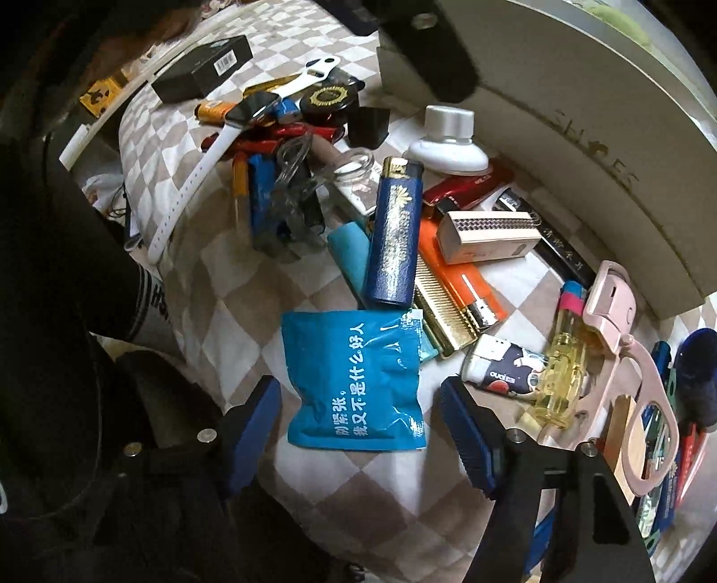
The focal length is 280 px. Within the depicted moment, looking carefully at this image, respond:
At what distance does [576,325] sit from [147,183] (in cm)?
36.0

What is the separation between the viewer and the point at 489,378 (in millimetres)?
115

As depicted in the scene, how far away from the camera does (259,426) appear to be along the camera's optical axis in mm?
90

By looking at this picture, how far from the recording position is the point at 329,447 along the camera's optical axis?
11.7cm

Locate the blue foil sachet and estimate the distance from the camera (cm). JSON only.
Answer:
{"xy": [355, 380], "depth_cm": 11.6}

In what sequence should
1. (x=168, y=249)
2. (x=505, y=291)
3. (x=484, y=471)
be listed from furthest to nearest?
(x=168, y=249) > (x=505, y=291) > (x=484, y=471)

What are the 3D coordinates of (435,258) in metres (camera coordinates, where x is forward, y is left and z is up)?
(0.134, -0.037, 0.025)

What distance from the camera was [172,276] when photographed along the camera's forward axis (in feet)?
0.55

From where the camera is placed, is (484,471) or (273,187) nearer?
(484,471)

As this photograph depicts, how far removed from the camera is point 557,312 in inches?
4.99

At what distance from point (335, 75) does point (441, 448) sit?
1.012 feet

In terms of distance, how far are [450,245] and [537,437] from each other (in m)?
0.11

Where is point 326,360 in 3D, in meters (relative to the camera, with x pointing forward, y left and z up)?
(0.119, 0.015, -0.023)

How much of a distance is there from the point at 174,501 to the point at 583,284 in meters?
0.21

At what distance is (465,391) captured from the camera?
97 millimetres

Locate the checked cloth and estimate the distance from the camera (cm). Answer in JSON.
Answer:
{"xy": [215, 315], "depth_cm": 14.1}

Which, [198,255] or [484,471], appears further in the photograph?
[198,255]

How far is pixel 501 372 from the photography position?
0.377ft

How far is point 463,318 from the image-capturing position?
12.5 cm
